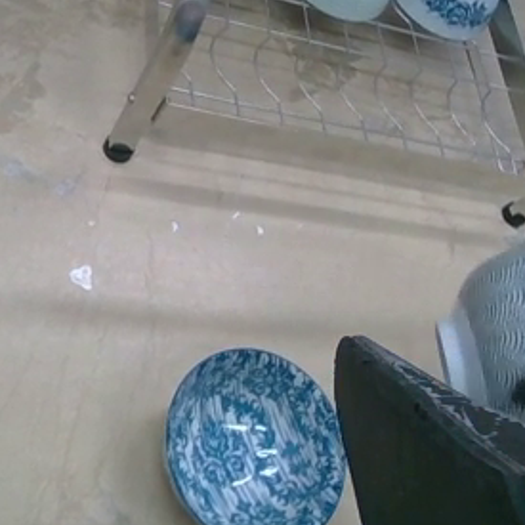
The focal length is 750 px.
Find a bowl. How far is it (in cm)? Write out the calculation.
Pixel: (256, 468)
Edge pixels: (184, 378), (325, 520)
Size in the image = sqrt((325 - 184)**2 + (520 - 378)**2) = 200 px
Physical size ~ 11.7 cm
Distance from the camera = focal length * physical size / size in the image = 750 * 11.7 / 200 = 43.9 cm
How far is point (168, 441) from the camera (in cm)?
43.6
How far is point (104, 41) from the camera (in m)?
0.61
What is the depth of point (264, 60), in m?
0.66
